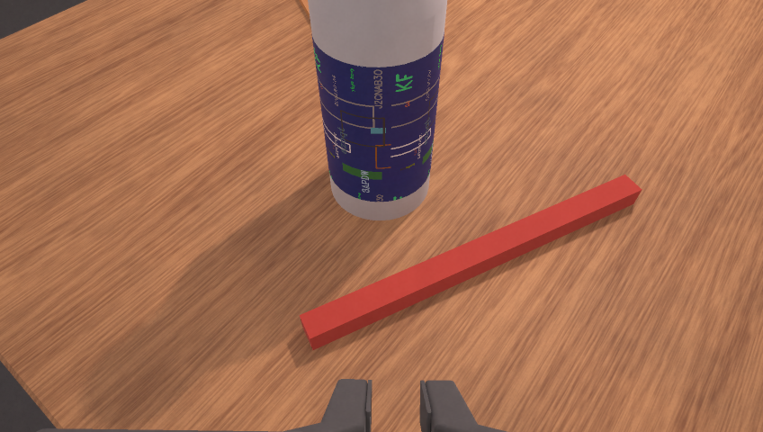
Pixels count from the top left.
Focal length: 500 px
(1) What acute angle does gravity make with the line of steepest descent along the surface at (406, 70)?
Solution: 0°
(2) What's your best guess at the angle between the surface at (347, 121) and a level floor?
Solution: 90°
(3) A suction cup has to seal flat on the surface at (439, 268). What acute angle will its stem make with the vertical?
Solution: 0°
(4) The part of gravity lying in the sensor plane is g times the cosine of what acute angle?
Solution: 51°
